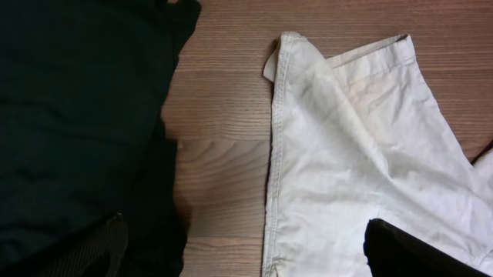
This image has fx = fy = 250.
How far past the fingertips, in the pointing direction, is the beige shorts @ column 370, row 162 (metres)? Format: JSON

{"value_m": 0.212}

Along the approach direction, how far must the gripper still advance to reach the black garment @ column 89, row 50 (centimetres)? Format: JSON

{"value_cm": 23.1}

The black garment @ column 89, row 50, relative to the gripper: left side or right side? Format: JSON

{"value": "left"}

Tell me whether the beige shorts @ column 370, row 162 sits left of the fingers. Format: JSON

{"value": false}

